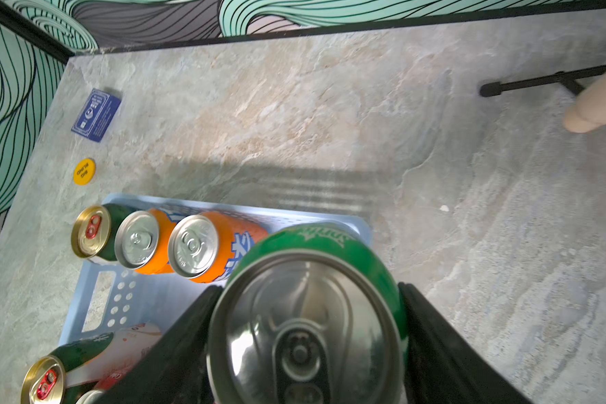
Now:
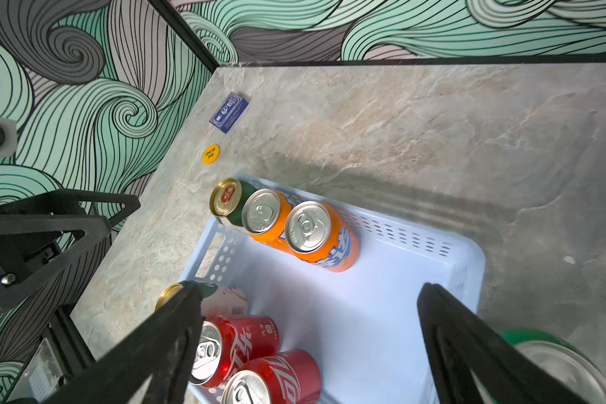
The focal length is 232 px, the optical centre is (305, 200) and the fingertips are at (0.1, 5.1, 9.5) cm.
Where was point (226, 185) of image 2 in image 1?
[89, 215]
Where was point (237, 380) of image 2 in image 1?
out of view
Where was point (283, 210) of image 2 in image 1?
[163, 233]
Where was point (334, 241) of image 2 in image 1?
[227, 253]
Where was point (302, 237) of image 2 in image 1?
[190, 259]
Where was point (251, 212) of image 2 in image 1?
[126, 243]
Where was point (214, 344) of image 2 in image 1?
out of view
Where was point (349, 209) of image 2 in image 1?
[243, 211]
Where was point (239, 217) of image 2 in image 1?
[113, 252]
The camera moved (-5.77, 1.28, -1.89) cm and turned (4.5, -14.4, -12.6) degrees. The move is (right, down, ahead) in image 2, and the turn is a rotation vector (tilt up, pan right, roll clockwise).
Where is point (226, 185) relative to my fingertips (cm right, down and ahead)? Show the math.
Match in image 1: (89, 215)
Lens distortion: small
Without the rotation = (89, 215) rotated by (-4.5, 14.4, 12.6) degrees = (178, 195)
Shift in x = 178 - 226 = -48 px
Pixels from centre = 178 - 305 = -127 px
Depth = (focal length · move right - pixels from centre · move ahead) / shift = (232 · (-5.77) - (-127) · (-1.89)) / (-48) = (-1338.64 - 240.03) / (-48) = -1578.67 / (-48) = 32.9 cm
Right of the camera = (x - centre x) · depth / focal length = (226 - 305) · 32.9 / 232 = -11.2 cm
Down from the camera = (y - centre y) · depth / focal length = (185 - 200) · 32.9 / 232 = -2.1 cm
Offset = (right, down, depth) - fingertips = (-11.2, -2.1, 32.9) - (0.1, 5.1, 9.5) = (-11.3, -7.2, 23.4) cm
Is that point where the fingertips would close? no
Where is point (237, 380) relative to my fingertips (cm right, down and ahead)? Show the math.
Match in image 1: out of view, so can't triangulate
Depth by eye ≈ 22.2 cm
Right of the camera ≈ -6.5 cm
Down from the camera ≈ 16.2 cm
Offset = (right, down, depth) - fingertips = (-6.5, 16.2, 22.2) - (0.1, 5.1, 9.5) = (-6.6, 11.1, 12.7) cm
Is that point where the fingertips would close? no
